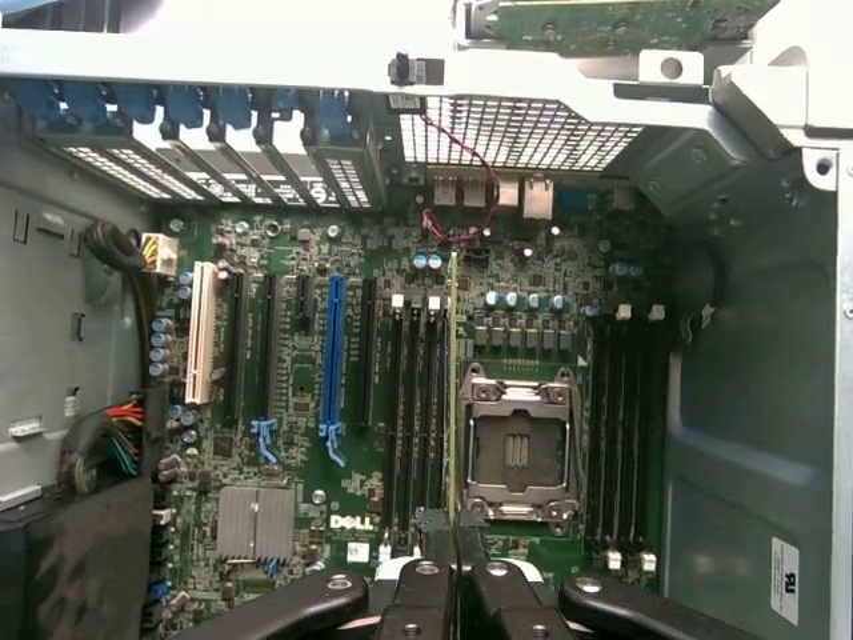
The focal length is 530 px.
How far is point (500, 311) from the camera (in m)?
0.331
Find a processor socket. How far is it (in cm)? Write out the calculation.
Location: (517, 447)
Opposite edges: (513, 381), (522, 520)
Apparent size = √((522 − 513)² + (520 − 381)²) = 139 px
Physical size ≈ 8.5 cm
Distance = focal length × physical size / apparent size = 530 × 8.5 / 139 = 32.4 cm
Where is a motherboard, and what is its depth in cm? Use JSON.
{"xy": [535, 268], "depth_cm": 33.2}
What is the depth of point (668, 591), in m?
0.313
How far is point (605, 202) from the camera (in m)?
0.330
